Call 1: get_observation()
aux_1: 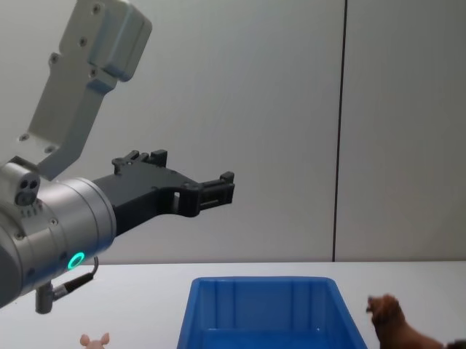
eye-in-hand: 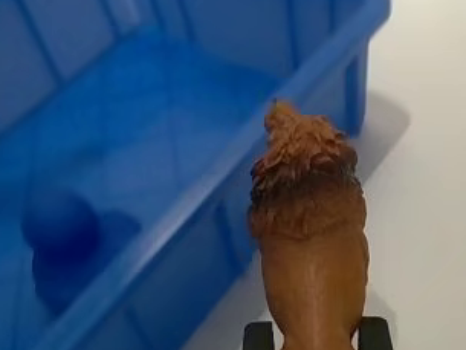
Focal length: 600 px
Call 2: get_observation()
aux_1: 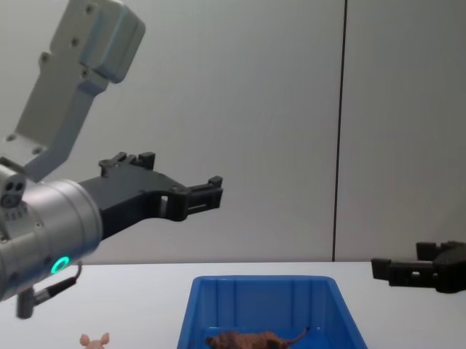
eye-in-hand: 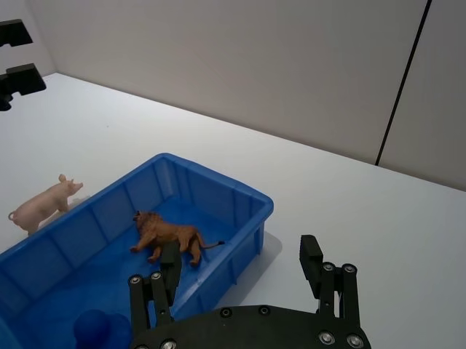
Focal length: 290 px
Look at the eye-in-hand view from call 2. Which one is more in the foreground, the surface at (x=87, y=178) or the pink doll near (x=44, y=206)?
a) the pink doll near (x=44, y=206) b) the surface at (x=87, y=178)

a)

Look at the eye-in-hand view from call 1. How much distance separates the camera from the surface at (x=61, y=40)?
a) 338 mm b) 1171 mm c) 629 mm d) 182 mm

a)

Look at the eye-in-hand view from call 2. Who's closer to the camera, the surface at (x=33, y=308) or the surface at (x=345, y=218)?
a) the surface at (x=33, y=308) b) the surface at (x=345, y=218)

a)

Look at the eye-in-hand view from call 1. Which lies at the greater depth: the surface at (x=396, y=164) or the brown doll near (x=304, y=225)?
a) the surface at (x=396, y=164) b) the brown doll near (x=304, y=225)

a)

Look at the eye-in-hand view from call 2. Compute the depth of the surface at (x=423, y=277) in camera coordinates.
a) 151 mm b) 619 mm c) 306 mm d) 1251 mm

c)

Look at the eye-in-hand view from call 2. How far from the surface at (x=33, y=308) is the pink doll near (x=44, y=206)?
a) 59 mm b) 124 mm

b)

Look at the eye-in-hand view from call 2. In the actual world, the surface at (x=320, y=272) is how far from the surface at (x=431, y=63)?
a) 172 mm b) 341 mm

b)

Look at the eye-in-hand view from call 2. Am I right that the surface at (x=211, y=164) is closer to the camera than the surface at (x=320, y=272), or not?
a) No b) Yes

a)

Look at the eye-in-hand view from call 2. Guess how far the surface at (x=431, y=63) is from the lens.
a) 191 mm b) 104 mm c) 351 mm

c)

